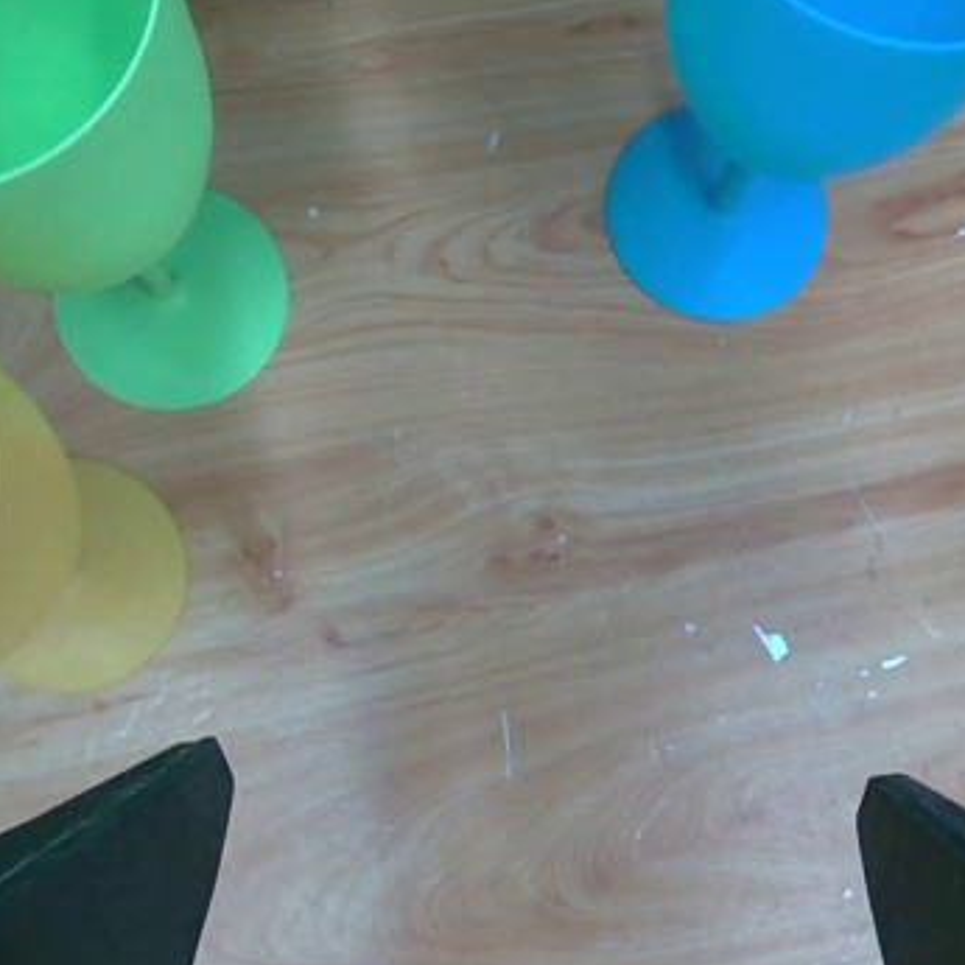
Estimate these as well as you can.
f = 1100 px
Which way, right or left in the image, would the blue goblet at [818, 71] be shoved if the green cup at [9, 113] were pushed straight into it?
(a) right (b) left
Answer: (a)
Tap the blue goblet at [818, 71] on its right side, camera view. Does the blue goblet at [818, 71] end up closer or farther, relative to the green cup at [9, 113]?
(a) closer (b) farther
Answer: (a)
